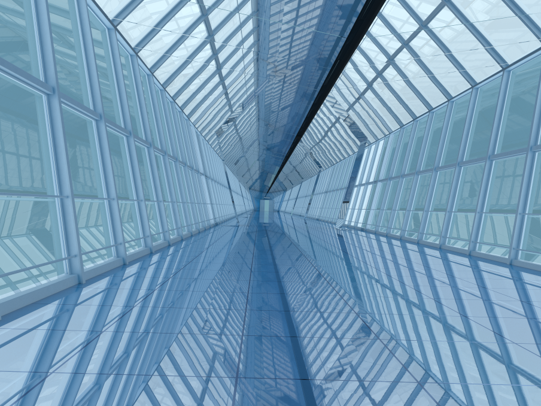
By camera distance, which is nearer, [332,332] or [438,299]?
[332,332]

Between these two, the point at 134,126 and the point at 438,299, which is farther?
the point at 134,126

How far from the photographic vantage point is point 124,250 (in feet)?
27.4

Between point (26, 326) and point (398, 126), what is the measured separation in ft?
64.8

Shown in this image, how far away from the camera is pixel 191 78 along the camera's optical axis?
45.0ft

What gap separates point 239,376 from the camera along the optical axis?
3234 mm

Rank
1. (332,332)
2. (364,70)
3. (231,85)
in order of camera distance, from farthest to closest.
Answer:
(231,85) → (364,70) → (332,332)

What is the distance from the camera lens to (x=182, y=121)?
2036 cm

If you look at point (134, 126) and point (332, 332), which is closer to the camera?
point (332, 332)

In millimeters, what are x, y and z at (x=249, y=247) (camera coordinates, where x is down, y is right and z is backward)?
(946, -487, -12603)

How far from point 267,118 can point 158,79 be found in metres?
4.16

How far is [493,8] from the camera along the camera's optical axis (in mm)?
7272

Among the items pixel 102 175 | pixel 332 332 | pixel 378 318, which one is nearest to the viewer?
pixel 332 332

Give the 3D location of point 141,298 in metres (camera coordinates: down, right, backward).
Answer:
(0.88, -1.27, -5.54)

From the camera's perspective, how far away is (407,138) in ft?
122

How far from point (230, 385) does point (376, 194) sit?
2208 centimetres

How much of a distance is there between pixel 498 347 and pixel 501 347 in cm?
2

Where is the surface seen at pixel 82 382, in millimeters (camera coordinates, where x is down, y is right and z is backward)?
(883, -978, -3062)

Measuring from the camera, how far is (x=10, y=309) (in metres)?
4.70

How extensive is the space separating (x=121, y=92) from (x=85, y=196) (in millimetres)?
15111

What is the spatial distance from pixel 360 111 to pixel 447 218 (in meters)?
3.93

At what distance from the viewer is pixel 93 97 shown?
837 centimetres

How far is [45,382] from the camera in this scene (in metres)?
3.04
